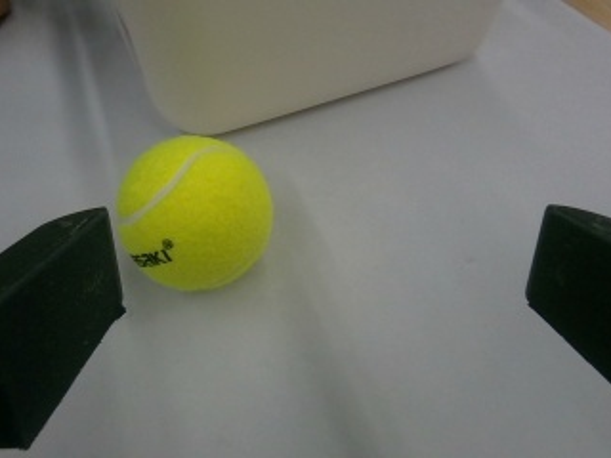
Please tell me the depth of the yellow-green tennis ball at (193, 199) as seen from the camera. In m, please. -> ~0.154 m
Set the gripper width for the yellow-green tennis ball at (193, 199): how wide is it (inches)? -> ~2.4 in
